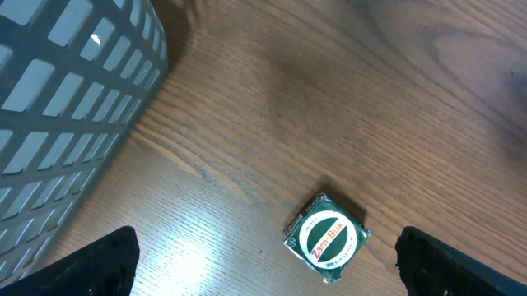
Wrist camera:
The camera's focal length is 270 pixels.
In the real world, how wide is the green Zam-Buk tin @ (324, 237)?
[A] 3 cm
[B] 14 cm
[C] 1 cm
[D] 6 cm
Answer: [D] 6 cm
Could you estimate how far the green Zam-Buk tin @ (324, 237) is from the camera?
[A] 42 cm
[B] 68 cm
[C] 16 cm
[D] 26 cm
Answer: [D] 26 cm
